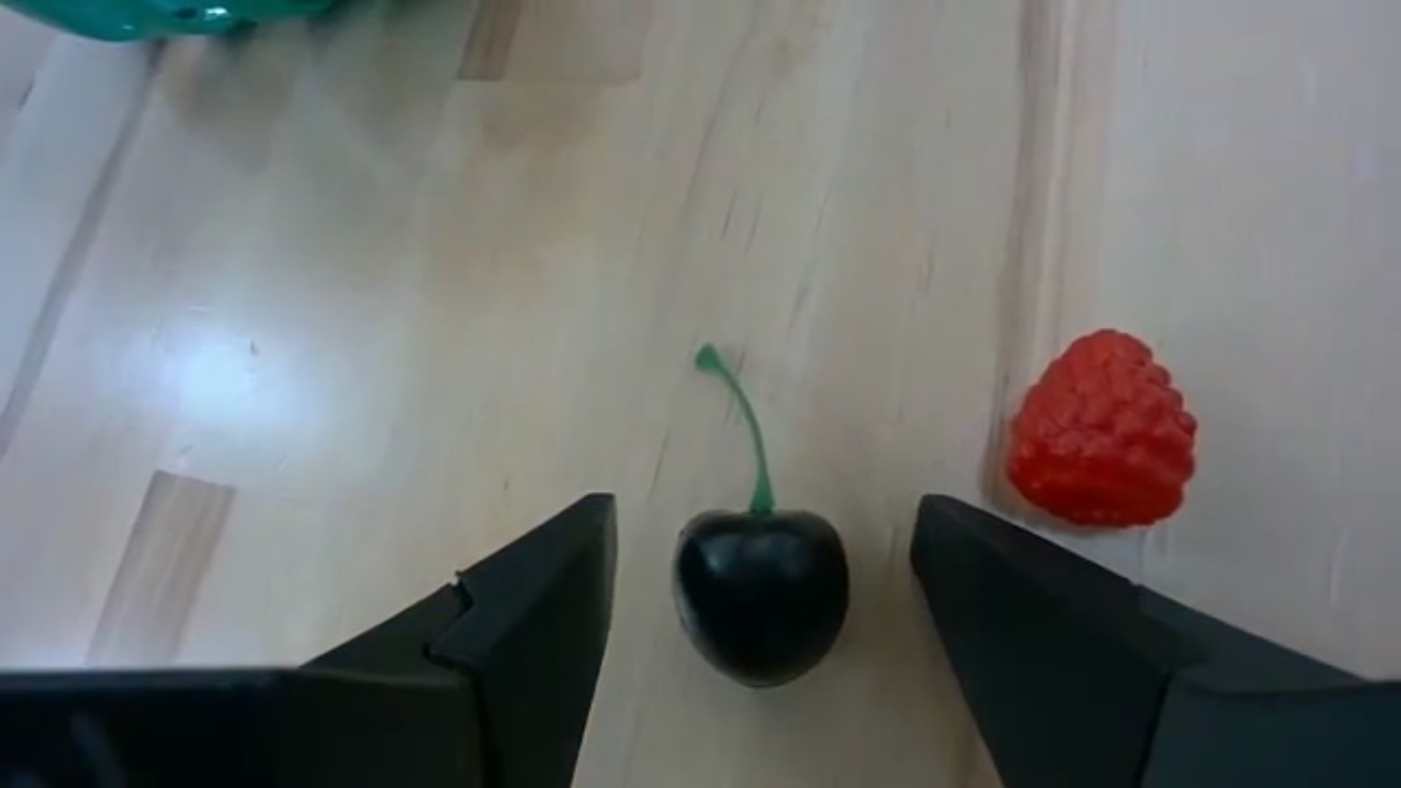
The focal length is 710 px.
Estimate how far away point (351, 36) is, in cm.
15.8
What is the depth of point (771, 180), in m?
0.13
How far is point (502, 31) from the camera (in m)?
0.15
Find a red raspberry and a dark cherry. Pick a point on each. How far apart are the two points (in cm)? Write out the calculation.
Red raspberry: pixel (1102, 432), depth ≈ 8.9 cm
Dark cherry: pixel (760, 594), depth ≈ 9.1 cm
Gap across the image ≈ 4.8 cm
Depth gap = 9.1 − 8.9 = 0.2 cm
Straight-line distance = √(gap across the image² + depth gap²) = √(4.8² + 0.2²) = 4.8 cm
